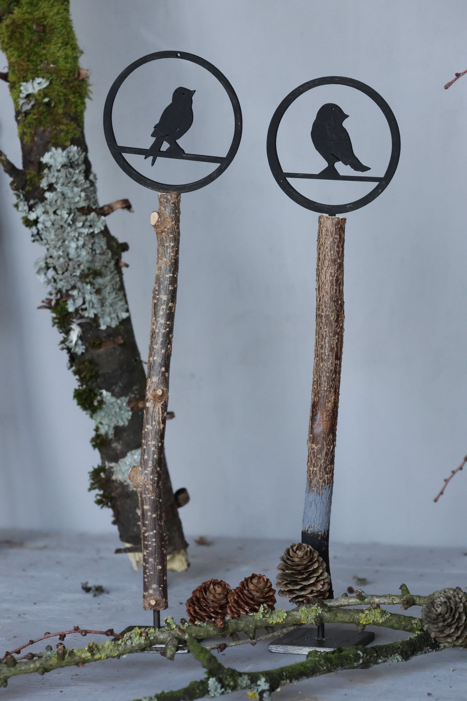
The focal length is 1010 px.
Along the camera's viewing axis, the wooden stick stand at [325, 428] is twenty-one inches out.
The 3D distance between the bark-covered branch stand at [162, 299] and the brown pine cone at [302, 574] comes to six inches.
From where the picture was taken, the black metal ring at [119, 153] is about twenty inches away.
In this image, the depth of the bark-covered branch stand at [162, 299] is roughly twenty-one inches.
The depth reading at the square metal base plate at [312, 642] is twenty inches.
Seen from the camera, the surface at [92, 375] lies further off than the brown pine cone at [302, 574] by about five inches.
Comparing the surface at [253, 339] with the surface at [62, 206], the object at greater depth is the surface at [253, 339].
